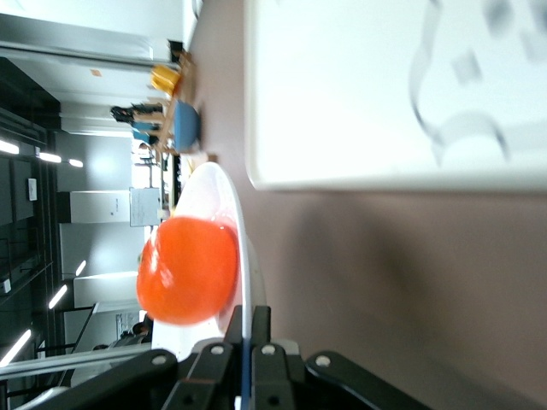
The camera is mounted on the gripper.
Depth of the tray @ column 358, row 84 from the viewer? 19.6 centimeters
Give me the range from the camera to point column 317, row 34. 24.5 centimeters
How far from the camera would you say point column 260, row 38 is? 37.2 centimeters
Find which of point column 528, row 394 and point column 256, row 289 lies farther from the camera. point column 256, row 289
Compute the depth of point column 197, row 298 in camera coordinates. 19.3 centimeters
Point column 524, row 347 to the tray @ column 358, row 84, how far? 15.1 centimeters
